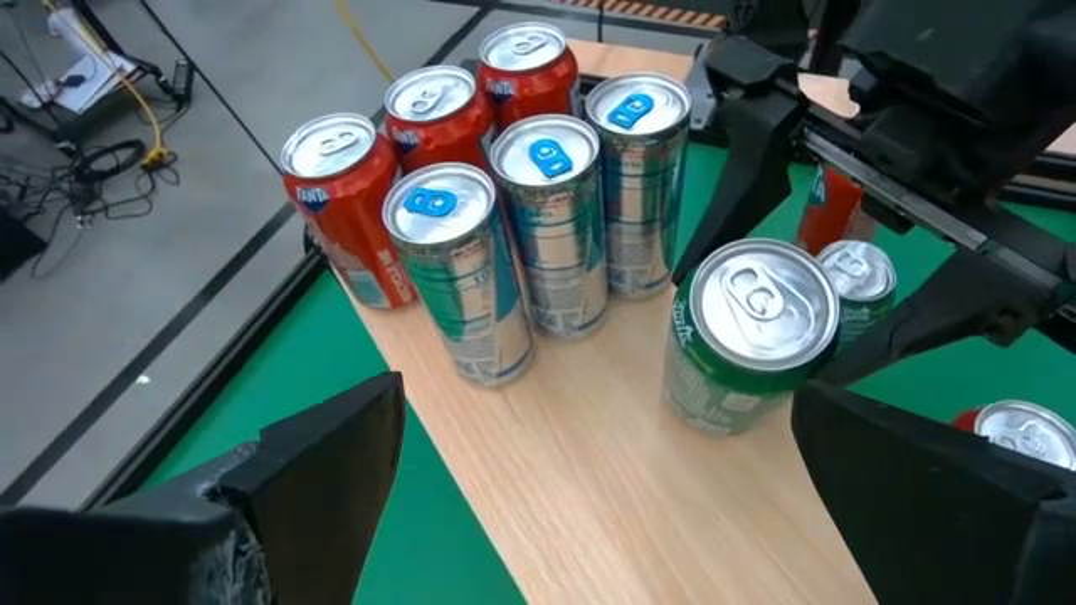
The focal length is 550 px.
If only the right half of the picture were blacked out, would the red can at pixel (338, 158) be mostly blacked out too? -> no
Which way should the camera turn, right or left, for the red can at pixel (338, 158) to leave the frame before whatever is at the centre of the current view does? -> right
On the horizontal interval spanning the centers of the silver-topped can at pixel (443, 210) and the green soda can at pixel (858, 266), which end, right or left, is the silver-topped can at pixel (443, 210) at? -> left
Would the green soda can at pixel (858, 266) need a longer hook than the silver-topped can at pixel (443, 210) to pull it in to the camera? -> yes
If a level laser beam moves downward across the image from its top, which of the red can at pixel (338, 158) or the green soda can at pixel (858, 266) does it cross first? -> the red can
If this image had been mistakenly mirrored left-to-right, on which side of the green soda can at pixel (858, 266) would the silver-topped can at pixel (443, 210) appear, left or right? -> right
